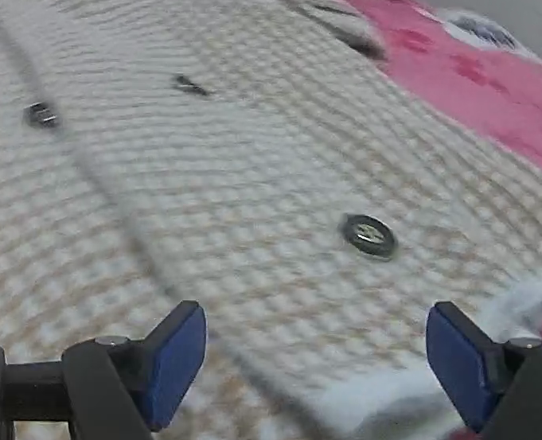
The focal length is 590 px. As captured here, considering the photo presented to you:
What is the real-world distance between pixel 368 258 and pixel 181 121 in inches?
5.44

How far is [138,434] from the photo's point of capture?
0.075m

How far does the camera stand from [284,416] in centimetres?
19.3

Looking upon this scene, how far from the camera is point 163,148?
307mm

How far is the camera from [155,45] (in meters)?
0.439

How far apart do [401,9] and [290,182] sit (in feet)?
2.142

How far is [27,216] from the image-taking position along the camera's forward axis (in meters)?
0.240

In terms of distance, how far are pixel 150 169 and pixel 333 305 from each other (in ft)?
0.375

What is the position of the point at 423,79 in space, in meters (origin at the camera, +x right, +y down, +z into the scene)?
(0.153, -0.140, 0.572)

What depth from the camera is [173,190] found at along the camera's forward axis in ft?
0.915

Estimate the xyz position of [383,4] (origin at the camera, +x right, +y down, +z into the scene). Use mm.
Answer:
(171, -332, 862)

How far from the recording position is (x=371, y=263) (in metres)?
0.271

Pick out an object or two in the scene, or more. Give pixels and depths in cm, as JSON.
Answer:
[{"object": "checked cardigan", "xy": [120, 140], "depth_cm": 30.7}]

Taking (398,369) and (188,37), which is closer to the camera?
(398,369)

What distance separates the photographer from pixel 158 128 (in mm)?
326

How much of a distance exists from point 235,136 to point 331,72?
0.116 m

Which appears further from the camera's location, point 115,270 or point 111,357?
point 115,270

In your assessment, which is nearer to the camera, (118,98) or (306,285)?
(306,285)
